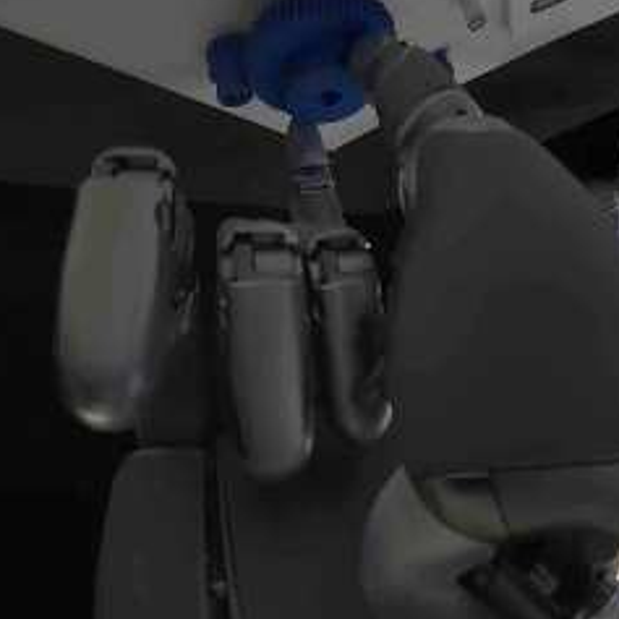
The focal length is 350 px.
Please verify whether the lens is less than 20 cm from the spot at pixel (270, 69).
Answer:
yes
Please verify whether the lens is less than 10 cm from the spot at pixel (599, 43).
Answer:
no
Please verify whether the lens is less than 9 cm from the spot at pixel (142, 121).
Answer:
no
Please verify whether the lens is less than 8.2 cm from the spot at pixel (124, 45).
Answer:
no
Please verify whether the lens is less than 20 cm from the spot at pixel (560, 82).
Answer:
no
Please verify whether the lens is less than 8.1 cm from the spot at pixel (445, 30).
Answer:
no
